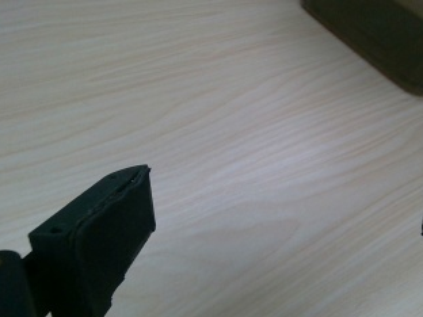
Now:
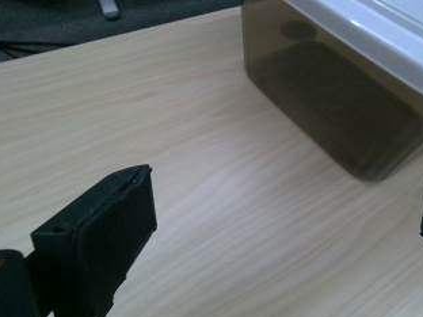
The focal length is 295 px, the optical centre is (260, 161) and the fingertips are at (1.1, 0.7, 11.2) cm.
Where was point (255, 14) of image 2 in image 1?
out of view
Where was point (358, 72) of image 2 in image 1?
out of view
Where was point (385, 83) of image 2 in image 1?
out of view
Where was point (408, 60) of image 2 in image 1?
out of view
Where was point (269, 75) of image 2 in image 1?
[323, 4]
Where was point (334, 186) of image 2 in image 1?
[384, 97]
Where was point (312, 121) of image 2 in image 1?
[364, 45]
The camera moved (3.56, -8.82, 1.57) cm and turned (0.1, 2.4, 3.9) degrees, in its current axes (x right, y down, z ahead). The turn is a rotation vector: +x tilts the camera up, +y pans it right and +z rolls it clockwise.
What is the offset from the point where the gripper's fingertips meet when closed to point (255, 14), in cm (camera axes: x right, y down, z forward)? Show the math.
Same point in image 1: out of view, so can't triangulate
Estimated depth ≈ 25.4 cm
Right of the camera = (x - centre x) · depth / focal length = (255 - 260) · 25.4 / 295 = -0.4 cm
Down from the camera = (y - centre y) · depth / focal length = (14 - 161) · 25.4 / 295 = -12.7 cm
Offset = (right, down, depth) - fingertips = (-0.4, -12.7, 25.4) - (1.1, 0.7, 11.2) = (-1.5, -13.4, 14.2) cm
Would closing now pinch that exact spot? no
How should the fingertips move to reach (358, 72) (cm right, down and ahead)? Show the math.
Same point in image 1: out of view, so can't triangulate
Estimated depth ≈ 20.0 cm
Right of the camera = (x - centre x) · depth / focal length = (358 - 260) · 20.0 / 295 = 6.6 cm
Down from the camera = (y - centre y) · depth / focal length = (72 - 161) · 20.0 / 295 = -6.0 cm
Offset = (right, down, depth) - fingertips = (6.6, -6.0, 20.0) - (1.1, 0.7, 11.2) = (5.5, -6.7, 8.8) cm
Would closing now pinch that exact spot? no
